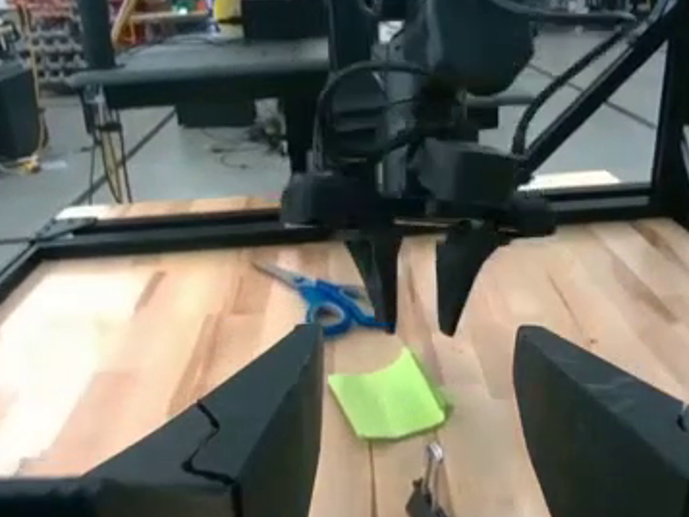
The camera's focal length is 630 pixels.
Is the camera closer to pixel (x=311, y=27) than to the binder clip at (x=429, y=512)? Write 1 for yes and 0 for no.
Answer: 0
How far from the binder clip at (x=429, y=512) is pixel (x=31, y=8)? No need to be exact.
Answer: around 4163 mm
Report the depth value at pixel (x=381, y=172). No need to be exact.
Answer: around 415 mm
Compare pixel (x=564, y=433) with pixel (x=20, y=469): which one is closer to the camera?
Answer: pixel (x=564, y=433)
